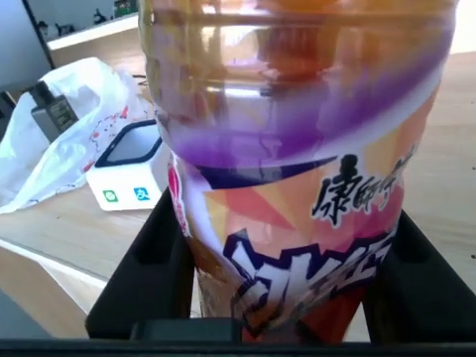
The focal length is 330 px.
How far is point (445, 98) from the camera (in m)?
0.408
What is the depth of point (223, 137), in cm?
6.2
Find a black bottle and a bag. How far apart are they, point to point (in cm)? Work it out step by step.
Black bottle: at (54, 114), depth ≈ 57.2 cm
Bag: at (1, 188), depth ≈ 52.9 cm
Offset in the image plane ≈ 14.4 cm
Depth offset = 57.2 − 52.9 = 4.3 cm
Distance = √(offset in the image plane² + depth offset²) = √(14.4² + 4.3²) = 15.0 cm
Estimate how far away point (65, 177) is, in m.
0.478
